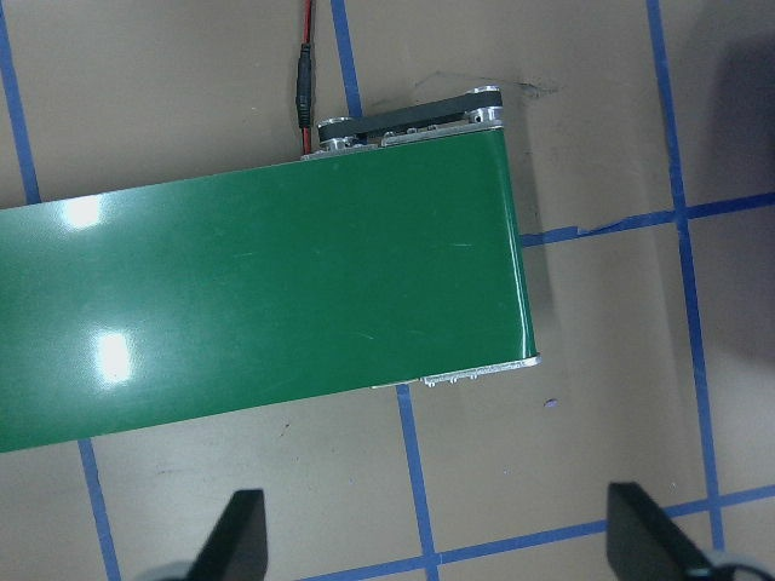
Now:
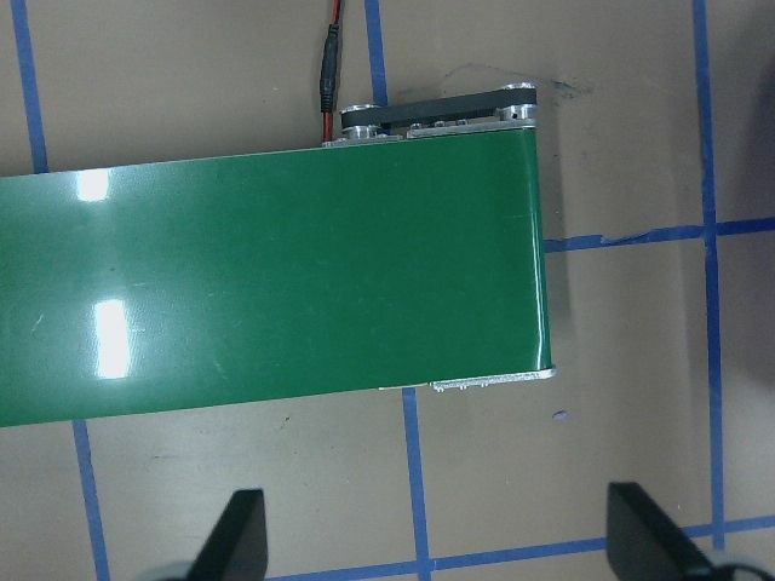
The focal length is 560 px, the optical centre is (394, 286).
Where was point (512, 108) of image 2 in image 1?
[480, 111]
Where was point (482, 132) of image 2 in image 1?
[453, 135]
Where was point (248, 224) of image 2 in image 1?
[237, 238]
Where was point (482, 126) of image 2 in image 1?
[452, 130]
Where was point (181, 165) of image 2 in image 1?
[168, 186]
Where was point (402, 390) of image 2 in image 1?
[396, 388]
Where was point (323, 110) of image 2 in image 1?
[302, 126]
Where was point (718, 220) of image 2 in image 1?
[688, 205]
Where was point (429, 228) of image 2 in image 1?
[409, 230]
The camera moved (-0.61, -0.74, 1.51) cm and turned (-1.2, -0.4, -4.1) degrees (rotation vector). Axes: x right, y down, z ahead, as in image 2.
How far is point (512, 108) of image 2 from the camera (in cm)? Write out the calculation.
Same point in image 1: (480, 111)
Lens distortion: small
With the camera's turn undone = (480, 111) rotated by (1.2, 0.4, 4.1) degrees = (497, 105)
Shift in x = 497 - 512 = -15 px
Pixels from centre = 497 - 394 = 103 px
Depth = (focal length * move right - pixels from centre * move ahead) / shift = (560 * (-0.61) - 103 * 1.51) / (-15) = (-341.6 - 155.53) / (-15) = -497.13 / (-15) = 33.1 cm
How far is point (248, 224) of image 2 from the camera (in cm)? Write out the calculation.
Same point in image 1: (237, 238)
Lens distortion: small
With the camera's turn undone = (237, 238) rotated by (1.2, 0.4, 4.1) degrees = (245, 215)
Shift in y = 215 - 224 = -9 px, too small to triangulate
Depth by eye: about 34.1 cm
